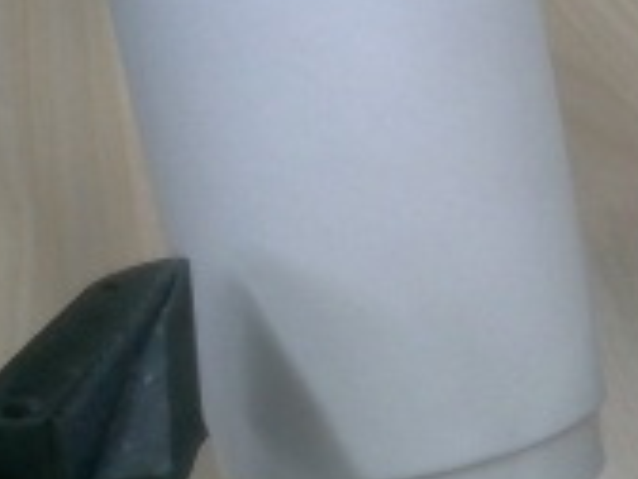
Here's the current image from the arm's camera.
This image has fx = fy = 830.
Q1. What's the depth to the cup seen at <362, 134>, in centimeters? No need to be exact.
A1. 10

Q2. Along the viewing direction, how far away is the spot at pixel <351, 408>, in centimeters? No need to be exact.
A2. 10

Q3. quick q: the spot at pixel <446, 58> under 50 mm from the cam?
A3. No

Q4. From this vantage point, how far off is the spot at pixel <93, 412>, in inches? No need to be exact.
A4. 3

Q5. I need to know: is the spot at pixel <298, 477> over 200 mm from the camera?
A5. No

